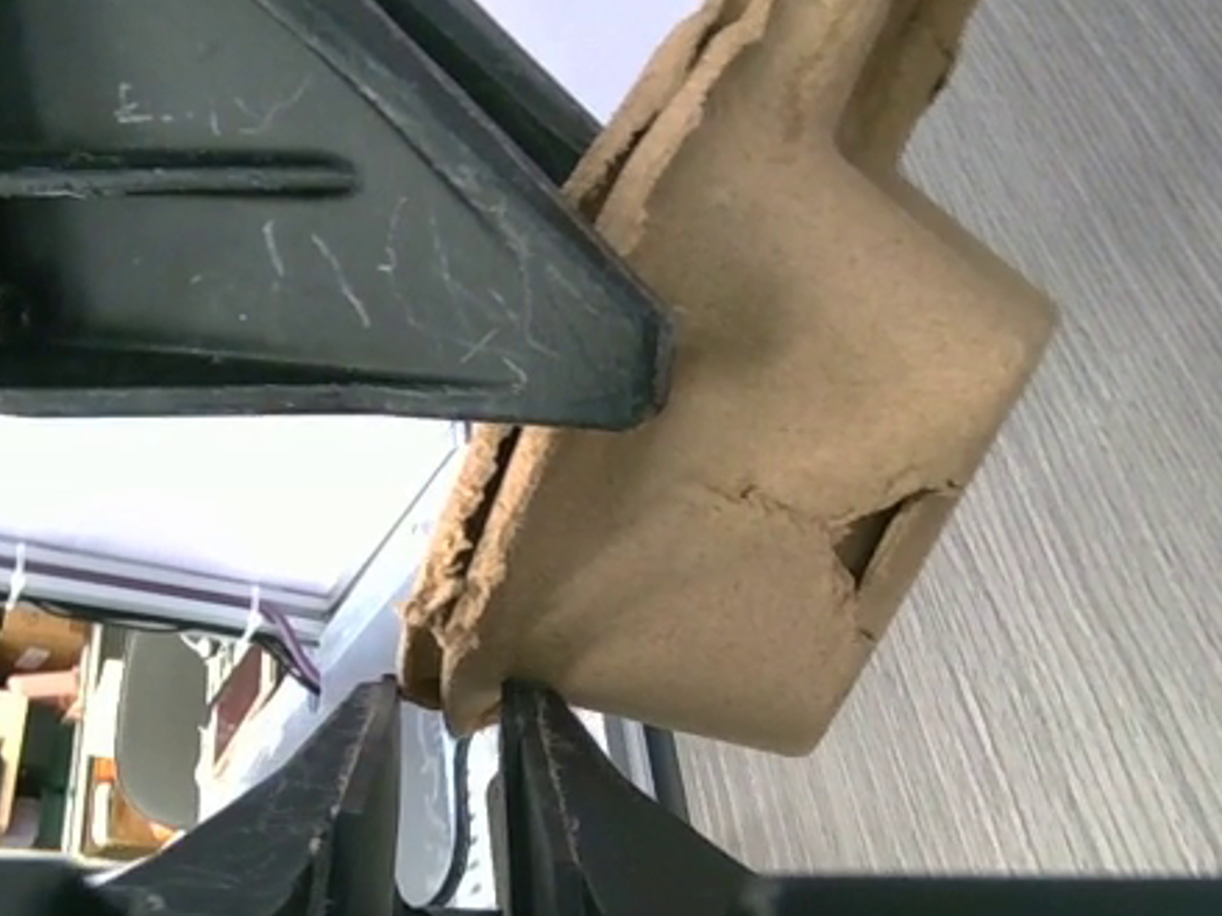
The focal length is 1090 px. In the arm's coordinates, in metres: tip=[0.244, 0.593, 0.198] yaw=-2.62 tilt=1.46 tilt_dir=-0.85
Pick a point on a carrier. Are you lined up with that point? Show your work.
Carrier: at (780, 466)
Where the gripper would land if lowered vertically: (1190, 853)
Offset right in the picture ≈ 0.052 m, after correcting for the viewing angle (in raw pixels, the point is left of the landing spot)
Offset up in the picture ≈ 0.015 m
Picture right, in the arm's axes = (cos(yaw), sin(yaw)) = (cos(-2.62), sin(-2.62)) = (-0.867, -0.498)
Picture up, in the arm's axes = (-sin(yaw), cos(yaw)) = (0.498, -0.867)
Move = offset right × picture right + offset up × picture up = 0.052 × (-0.867, -0.498) + 0.015 × (0.498, -0.867) = (-0.038, -0.039) m
Goal = tip + move = (0.244, 0.593) + (-0.038, -0.039) = (0.206, 0.554) m
Distance to move = √((-0.038)² + (-0.039)²) = 0.054 m
Lined up (within 0.02 m)? 0.054 ≥ 0.02, so no
